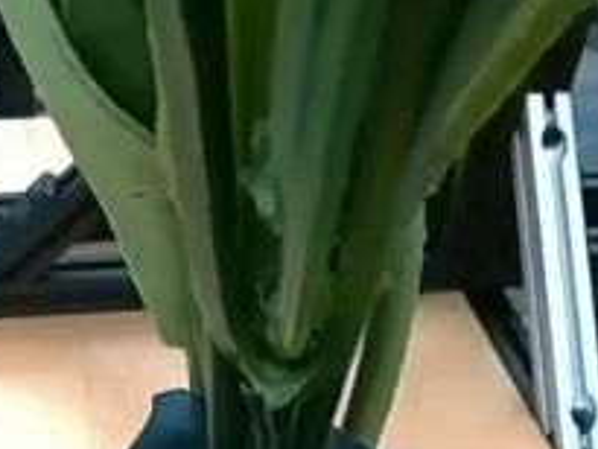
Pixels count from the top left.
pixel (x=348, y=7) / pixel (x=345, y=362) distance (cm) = 3
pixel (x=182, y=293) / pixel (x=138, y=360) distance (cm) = 34
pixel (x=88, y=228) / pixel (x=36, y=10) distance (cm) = 34
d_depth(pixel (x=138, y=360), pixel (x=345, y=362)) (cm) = 33
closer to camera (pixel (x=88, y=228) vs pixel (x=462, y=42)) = pixel (x=462, y=42)
